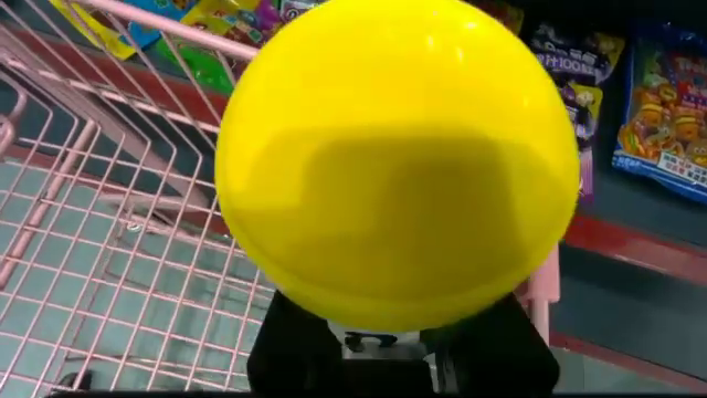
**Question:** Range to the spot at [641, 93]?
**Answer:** It's about 41.8 cm away.

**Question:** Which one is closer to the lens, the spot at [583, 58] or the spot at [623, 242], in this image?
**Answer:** The spot at [623, 242], I think.

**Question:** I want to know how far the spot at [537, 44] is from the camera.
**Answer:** Estimated at 46.5 cm.

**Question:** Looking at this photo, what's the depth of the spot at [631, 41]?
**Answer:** Depth: 45.2 cm.

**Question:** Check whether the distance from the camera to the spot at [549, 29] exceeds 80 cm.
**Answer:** nope

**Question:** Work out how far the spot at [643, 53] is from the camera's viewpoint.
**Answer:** Estimated at 43.9 cm.

